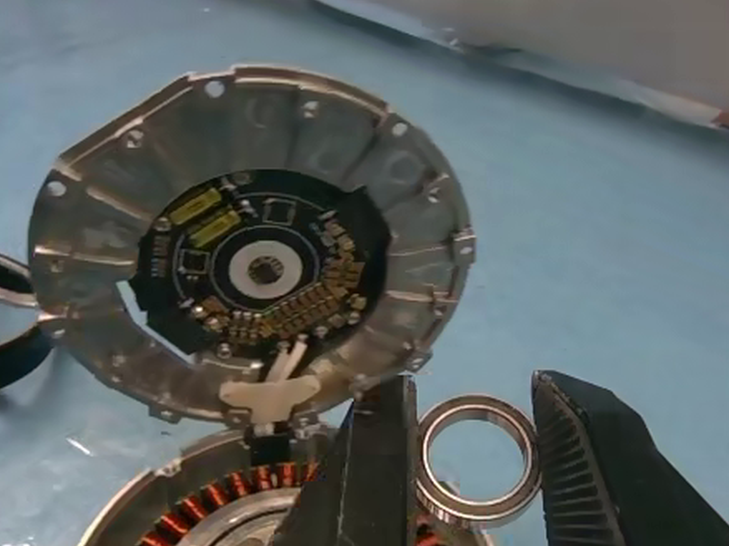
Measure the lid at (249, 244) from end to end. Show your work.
Real size ≈ 9.2 cm
Endpoints: (34, 293), (464, 197)
Size in the image = √((464 - 34)² + (293 - 197)²) = 441 px
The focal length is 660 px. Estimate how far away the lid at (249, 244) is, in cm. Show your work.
Distance = focal length · real size / size in the image = 660 · 9.2 / 441 = 13.8 cm
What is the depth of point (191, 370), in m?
0.16
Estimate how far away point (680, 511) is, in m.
0.07
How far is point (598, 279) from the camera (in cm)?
30.3
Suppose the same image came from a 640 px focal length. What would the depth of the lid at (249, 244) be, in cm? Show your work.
Distance = focal length · real size / size in the image = 640 · 9.2 / 441 = 13.4 cm
